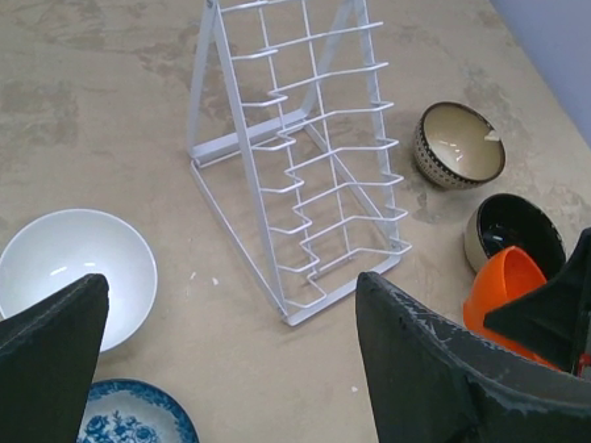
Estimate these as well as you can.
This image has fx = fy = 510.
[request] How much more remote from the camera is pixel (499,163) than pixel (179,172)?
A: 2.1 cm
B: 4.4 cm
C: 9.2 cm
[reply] C
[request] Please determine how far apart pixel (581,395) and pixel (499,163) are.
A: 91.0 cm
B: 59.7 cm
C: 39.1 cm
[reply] B
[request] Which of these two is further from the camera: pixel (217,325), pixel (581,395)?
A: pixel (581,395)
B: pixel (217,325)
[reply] B
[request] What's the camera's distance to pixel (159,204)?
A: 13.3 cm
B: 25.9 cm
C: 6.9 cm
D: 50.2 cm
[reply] D
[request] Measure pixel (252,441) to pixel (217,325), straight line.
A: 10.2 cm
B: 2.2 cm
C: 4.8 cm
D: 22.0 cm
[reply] A
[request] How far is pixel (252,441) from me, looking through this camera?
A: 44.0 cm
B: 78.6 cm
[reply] A
